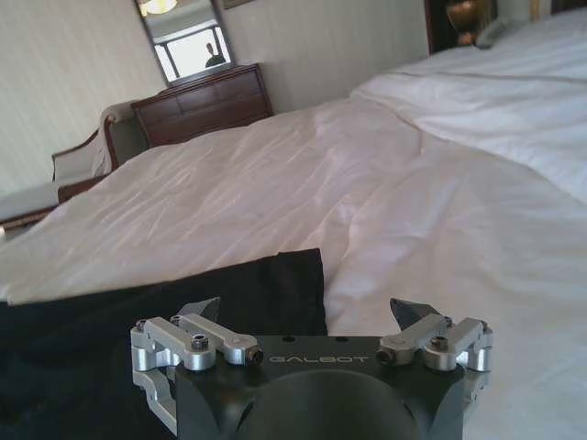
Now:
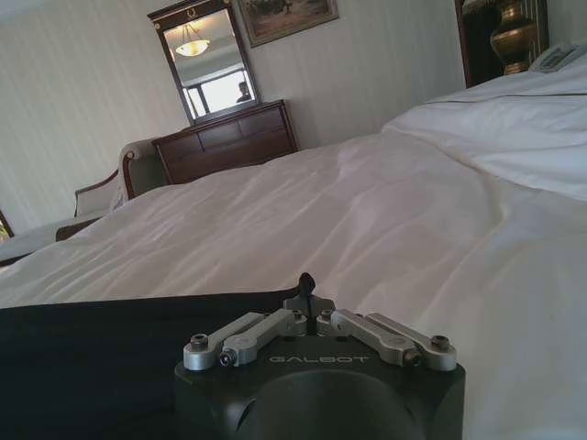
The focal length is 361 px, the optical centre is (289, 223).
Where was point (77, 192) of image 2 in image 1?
[54, 156]
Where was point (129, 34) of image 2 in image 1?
out of view
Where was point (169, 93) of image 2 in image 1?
[142, 53]
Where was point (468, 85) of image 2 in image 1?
[430, 50]
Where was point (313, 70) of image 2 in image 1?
[285, 33]
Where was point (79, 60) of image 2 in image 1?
[46, 19]
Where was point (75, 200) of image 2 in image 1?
[52, 164]
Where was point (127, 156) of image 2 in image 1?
[107, 119]
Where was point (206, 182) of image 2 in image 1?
[201, 142]
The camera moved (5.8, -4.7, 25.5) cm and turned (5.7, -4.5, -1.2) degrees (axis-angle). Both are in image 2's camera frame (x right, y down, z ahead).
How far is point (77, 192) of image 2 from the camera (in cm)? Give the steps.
Same point in image 1: (54, 156)
Lens distortion: small
With the camera's turn undone = (54, 156) rotated by (-5.7, 4.5, 1.2) degrees = (96, 190)
Parallax in x = 96 − 77 = 19 px
Pixels from centre = 96 − 289 = -193 px
Depth = (focal length × move right − pixels from centre × move ahead) ÷ parallax = (361 × 5.8 − (-193) × 25.5) ÷ 19 = (2093.8 − (-4921.5)) ÷ 19 = 7015.3 ÷ 19 = 369.2 cm
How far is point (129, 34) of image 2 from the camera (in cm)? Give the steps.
Same point in image 1: out of view, so can't triangulate
Estimated depth ≈ 321.0 cm
